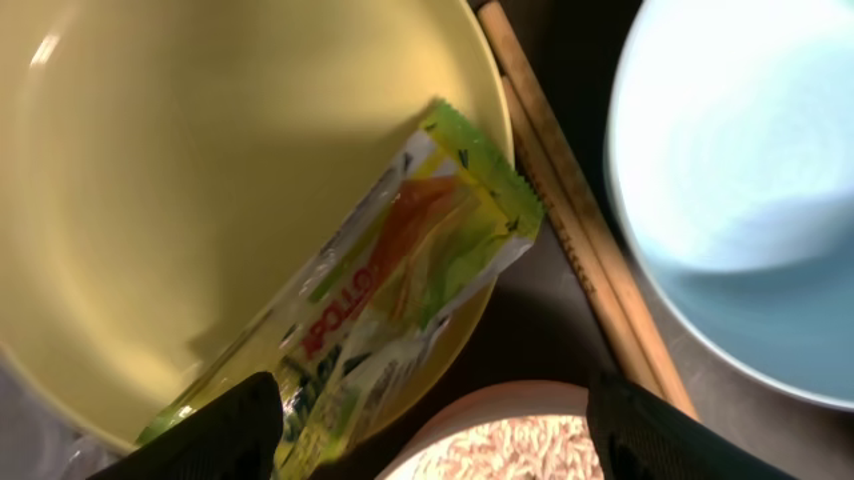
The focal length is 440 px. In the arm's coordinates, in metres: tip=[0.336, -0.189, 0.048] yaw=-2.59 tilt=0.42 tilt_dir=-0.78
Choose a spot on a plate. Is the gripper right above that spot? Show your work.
Plate: pixel (208, 118)
Going straight down, the gripper lands at: (436, 357)
Gap right in the picture ≈ -0.083 m
Gap up in the picture ≈ 0.073 m
Picture right, in the arm's axes = (cos(yaw), sin(yaw)) = (cos(-2.59), sin(-2.59)) = (-0.852, -0.524)
Picture up, in the arm's axes = (-sin(yaw), cos(yaw)) = (0.524, -0.852)
Move = gap right * picture right + gap up * picture up = -0.083 * (-0.852, -0.524) + 0.073 * (0.524, -0.852) = (0.109, -0.019) m
Target = tip + move = (0.336, -0.189) + (0.109, -0.019) = (0.445, -0.208) m
Distance to move = sqrt(0.109^2 + (-0.019)^2) = 0.111 m
Lined up (within 0.02 m)? 0.111 >= 0.02, so no
